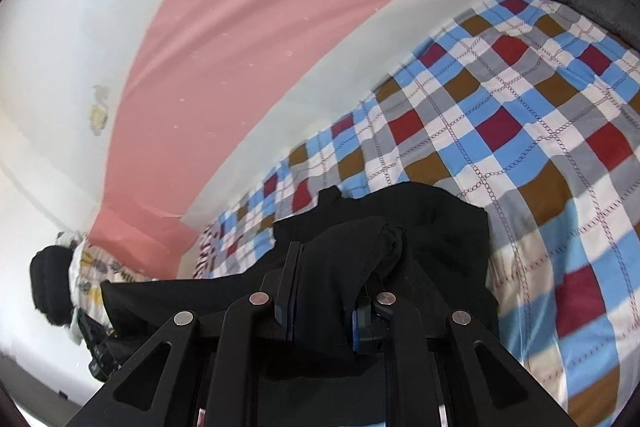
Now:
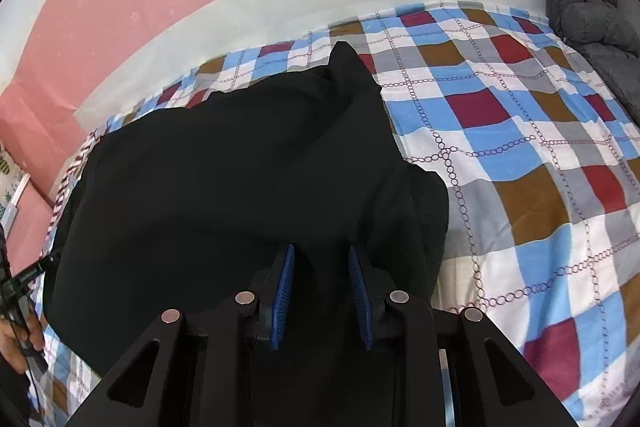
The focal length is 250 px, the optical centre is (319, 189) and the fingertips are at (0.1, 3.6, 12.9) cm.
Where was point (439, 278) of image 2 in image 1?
[491, 264]
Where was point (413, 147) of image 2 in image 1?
[463, 183]
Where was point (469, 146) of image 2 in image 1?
[498, 166]
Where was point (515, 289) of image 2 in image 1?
[542, 255]
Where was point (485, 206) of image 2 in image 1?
[515, 208]
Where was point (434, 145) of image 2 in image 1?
[476, 176]
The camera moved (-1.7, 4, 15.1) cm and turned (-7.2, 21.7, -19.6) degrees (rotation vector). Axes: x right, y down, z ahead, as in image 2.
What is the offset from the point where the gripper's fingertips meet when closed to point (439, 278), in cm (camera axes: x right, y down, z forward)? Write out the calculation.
Same point in image 1: (491, 264)
Lens distortion: too large to triangulate
Depth: about 16.6 cm
Right of the camera: about 9.1 cm
Down from the camera: about 6.8 cm
Offset = (right, down, depth) - fingertips = (9.1, 6.8, 16.6) - (0.1, 3.6, 12.9) = (9.0, 3.2, 3.7) cm
If I closed now, would that point be between the fingertips? no
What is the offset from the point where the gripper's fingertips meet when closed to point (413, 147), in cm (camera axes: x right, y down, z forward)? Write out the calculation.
Same point in image 1: (463, 183)
Lens distortion: too large to triangulate
Depth: about 25.0 cm
Right of the camera: about 9.9 cm
Down from the camera: about -4.4 cm
Offset = (right, down, depth) - fingertips = (9.9, -4.4, 25.0) - (0.1, 3.6, 12.9) = (9.8, -8.0, 12.1) cm
If I closed now, would that point be between the fingertips? no
